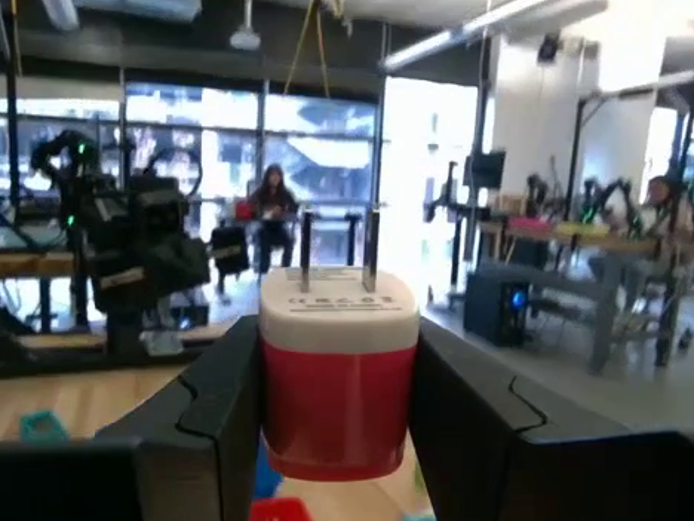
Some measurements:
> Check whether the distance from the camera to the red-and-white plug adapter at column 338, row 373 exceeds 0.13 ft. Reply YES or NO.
YES
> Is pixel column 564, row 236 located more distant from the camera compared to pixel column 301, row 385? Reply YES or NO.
YES
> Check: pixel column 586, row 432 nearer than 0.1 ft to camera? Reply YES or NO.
NO
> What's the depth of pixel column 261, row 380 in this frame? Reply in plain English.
Looks like 0.3 ft.
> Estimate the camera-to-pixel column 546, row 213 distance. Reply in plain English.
12.3 ft or so.
